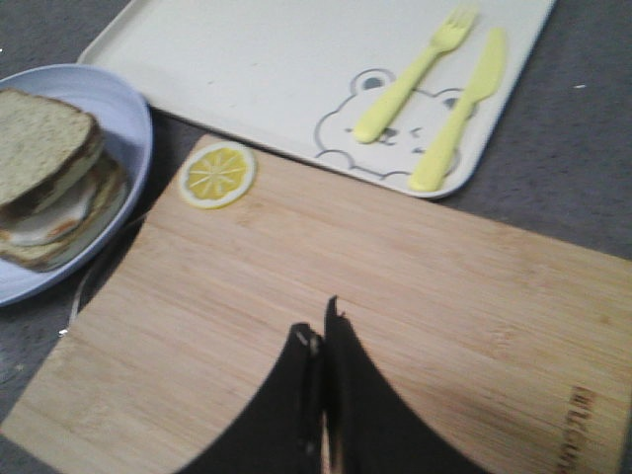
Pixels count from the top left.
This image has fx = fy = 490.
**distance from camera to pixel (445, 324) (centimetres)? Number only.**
28.8

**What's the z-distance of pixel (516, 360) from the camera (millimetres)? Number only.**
272

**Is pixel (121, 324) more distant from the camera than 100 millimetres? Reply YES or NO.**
YES

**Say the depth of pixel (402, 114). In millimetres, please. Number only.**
385

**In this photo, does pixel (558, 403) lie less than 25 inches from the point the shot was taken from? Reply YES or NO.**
YES

